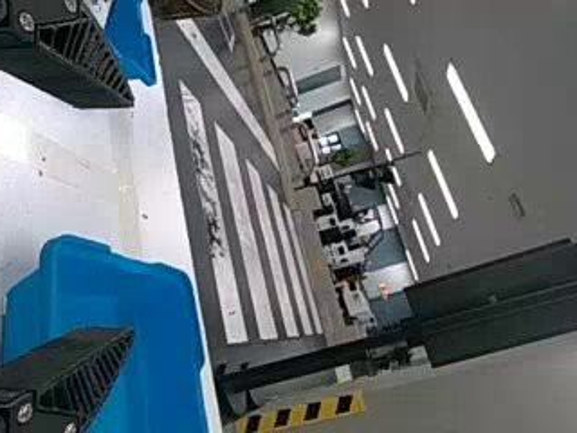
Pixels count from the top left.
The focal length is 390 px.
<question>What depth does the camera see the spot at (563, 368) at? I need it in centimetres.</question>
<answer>202.8</answer>
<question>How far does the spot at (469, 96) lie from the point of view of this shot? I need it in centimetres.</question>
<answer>432.0</answer>
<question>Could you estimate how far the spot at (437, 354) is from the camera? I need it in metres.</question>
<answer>1.604</answer>
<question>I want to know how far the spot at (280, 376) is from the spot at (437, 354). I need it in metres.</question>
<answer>0.652</answer>
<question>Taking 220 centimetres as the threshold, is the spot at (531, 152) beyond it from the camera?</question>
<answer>Yes</answer>
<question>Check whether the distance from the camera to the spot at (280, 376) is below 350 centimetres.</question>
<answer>Yes</answer>
